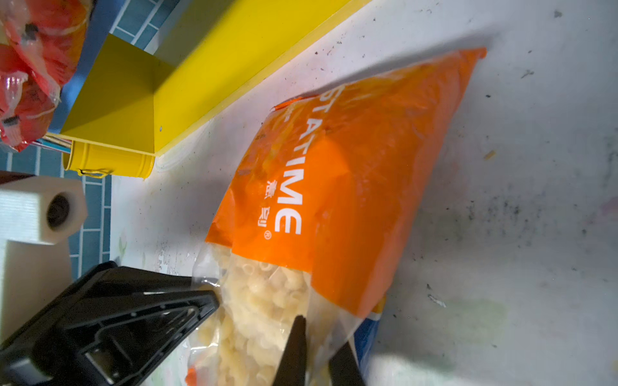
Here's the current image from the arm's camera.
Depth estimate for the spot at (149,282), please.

14.7 cm

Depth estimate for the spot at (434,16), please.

16.4 cm

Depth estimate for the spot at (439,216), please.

15.5 cm

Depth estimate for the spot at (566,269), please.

12.0 cm

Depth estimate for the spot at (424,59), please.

16.6 cm

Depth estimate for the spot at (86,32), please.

18.9 cm

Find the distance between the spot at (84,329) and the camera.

12.0 cm

